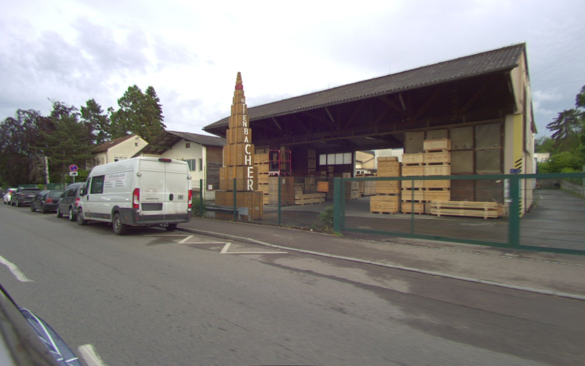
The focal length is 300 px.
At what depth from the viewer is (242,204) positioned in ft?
42.2

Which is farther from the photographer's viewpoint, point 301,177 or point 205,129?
point 301,177

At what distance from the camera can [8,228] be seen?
11.0 meters

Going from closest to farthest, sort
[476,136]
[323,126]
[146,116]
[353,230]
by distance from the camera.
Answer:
1. [353,230]
2. [476,136]
3. [323,126]
4. [146,116]

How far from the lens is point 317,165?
31.7 meters

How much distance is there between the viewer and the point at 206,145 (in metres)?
26.6

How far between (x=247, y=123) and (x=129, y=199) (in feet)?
20.2

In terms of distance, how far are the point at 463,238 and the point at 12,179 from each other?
2369 inches

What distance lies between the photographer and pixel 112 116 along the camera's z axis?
78119mm

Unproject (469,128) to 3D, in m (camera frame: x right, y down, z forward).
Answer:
(8.38, -2.39, 14.05)

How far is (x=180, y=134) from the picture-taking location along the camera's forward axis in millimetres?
29329

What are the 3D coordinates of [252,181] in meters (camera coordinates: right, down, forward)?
(-1.58, -0.01, 13.50)

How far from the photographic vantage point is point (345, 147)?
2774 cm

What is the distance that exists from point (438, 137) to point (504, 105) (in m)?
2.97

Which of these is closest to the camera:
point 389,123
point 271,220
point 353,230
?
point 353,230

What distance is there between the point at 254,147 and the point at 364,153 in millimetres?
36791

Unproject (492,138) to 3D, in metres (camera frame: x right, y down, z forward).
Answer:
(9.09, -1.85, 13.48)

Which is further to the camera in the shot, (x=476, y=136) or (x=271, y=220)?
(x=476, y=136)

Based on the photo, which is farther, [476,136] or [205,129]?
[205,129]

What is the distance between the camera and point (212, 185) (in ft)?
44.7

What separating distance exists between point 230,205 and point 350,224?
5940 mm

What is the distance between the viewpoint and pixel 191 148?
1249 inches

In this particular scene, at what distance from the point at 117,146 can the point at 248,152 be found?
4345 cm
